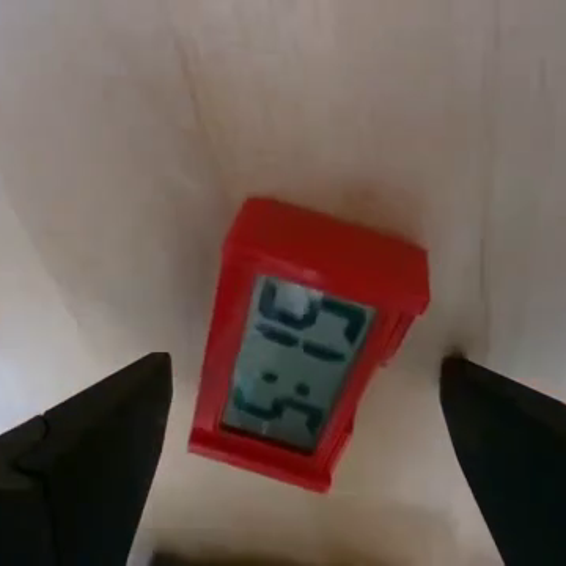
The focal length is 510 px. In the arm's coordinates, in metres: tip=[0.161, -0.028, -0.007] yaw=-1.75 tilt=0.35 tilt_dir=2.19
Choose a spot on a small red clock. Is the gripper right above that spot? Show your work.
Small red clock: pixel (310, 346)
Spot straight below the gripper: (305, 376)
Offset right in the picture ≈ 0.002 m
Offset up in the picture ≈ 0.014 m
Picture right, in the arm's axes = (cos(yaw), sin(yaw)) = (cos(-1.75), sin(-1.75)) = (-0.178, -0.984)
Picture up, in the arm's axes = (-sin(yaw), cos(yaw)) = (0.984, -0.178)
Move = offset right × picture right + offset up × picture up = 0.002 × (-0.178, -0.984) + 0.014 × (0.984, -0.178) = (0.013, -0.004) m
New position = tip + move = (0.161, -0.028) + (0.013, -0.004) = (0.174, -0.032) m
Distance to move = √(0.013² + (-0.004)²) = 0.014 m
Lined up (within 0.02 m)? 0.014 < 0.02, so yes
